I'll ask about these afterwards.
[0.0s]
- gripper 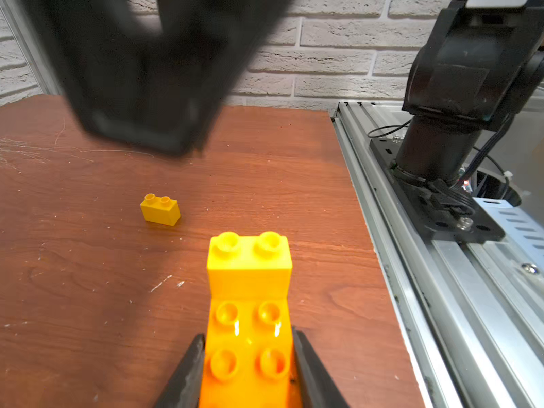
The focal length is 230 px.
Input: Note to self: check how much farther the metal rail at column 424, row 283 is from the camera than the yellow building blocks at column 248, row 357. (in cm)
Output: It's 11.7cm deeper.
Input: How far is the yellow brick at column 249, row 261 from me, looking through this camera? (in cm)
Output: Around 8.2cm.
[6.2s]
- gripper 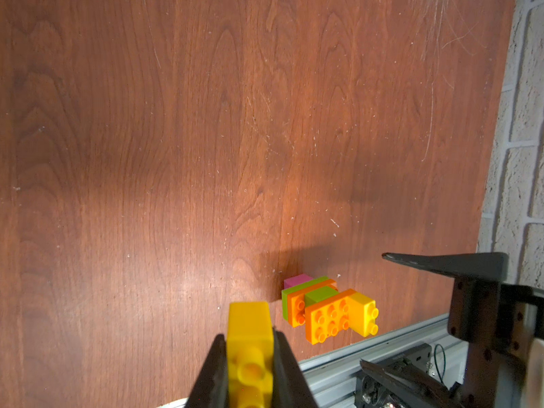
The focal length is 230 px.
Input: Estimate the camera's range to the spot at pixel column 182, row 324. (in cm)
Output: The camera is 21.5cm from the spot at pixel column 182, row 324.
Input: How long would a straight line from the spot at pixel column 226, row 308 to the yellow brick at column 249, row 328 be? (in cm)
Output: I'd say 18.4cm.
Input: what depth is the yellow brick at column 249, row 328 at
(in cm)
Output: It's about 7.3cm away.
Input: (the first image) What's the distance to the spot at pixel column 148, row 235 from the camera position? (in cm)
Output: It's roughly 20.1cm from the lens.
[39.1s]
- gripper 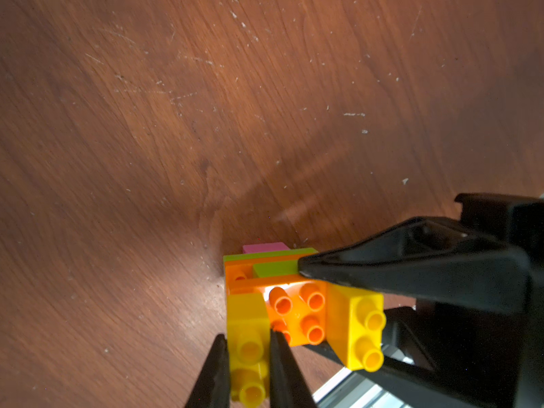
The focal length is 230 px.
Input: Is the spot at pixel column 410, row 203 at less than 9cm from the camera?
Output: Nope
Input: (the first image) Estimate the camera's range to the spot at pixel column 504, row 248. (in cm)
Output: Around 22.3cm.
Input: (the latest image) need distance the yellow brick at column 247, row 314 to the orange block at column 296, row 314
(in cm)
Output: I'd say 4.4cm.
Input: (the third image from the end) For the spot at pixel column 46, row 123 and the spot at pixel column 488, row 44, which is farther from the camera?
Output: It's the spot at pixel column 46, row 123.
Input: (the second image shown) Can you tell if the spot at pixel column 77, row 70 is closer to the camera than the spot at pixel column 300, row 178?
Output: Yep
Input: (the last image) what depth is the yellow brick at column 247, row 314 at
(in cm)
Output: 8.1cm, roughly.
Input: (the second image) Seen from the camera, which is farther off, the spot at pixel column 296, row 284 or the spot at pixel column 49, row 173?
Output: That would be the spot at pixel column 296, row 284.
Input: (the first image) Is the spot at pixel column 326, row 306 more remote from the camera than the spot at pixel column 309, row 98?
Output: Nope
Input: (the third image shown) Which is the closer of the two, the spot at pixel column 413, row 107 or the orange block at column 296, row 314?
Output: Pretty sure it's the orange block at column 296, row 314.
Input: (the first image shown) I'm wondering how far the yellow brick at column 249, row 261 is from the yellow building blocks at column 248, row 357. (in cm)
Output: Looks like 3.0cm.
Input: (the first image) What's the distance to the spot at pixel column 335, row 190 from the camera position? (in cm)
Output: 27.7cm or so.
